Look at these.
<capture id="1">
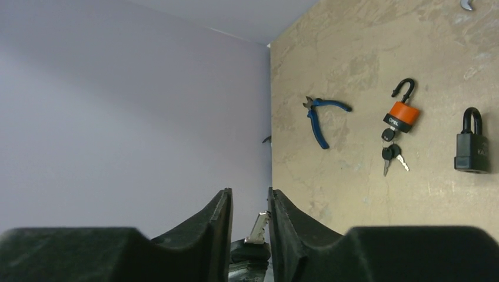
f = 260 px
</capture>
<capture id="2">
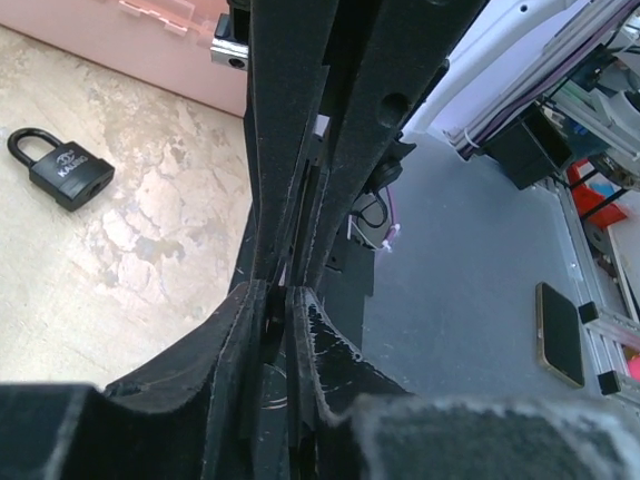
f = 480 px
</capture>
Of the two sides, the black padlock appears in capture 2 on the left.
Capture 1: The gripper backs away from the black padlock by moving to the left.
